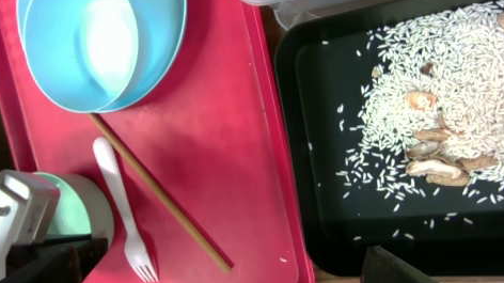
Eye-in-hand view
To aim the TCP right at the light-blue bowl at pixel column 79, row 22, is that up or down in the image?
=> up
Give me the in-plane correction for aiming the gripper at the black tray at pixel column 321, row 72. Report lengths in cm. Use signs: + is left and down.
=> [-8.0, -0.3]
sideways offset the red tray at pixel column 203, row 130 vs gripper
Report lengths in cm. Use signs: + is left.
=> 1.6
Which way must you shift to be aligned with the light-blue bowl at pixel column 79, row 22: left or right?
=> left
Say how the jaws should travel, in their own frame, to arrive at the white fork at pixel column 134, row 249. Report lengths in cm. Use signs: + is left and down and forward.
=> [8.8, 17.9, 19.8]
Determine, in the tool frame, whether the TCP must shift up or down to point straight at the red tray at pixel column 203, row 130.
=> down
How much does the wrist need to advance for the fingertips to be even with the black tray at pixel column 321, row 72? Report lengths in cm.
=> 20.0
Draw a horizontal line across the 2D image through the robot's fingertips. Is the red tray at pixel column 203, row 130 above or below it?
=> above
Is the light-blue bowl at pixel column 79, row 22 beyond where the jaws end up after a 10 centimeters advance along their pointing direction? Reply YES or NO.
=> YES
